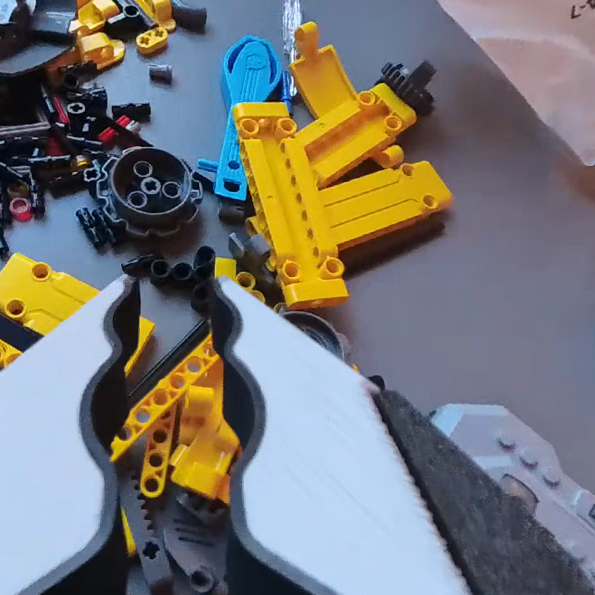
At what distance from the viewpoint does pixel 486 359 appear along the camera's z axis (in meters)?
0.241

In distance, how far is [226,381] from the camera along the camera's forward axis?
106mm

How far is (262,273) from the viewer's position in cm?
20.8

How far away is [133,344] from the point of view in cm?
12.8

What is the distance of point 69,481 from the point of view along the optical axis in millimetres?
73

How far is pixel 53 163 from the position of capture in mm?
208

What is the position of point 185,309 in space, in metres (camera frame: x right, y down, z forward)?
(-0.044, 0.005, 0.209)

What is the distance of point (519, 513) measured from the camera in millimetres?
83

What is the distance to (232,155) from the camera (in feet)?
0.762

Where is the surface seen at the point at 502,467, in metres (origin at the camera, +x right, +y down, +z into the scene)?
(0.056, 0.051, 0.181)

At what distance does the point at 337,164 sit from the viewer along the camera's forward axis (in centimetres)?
24.5
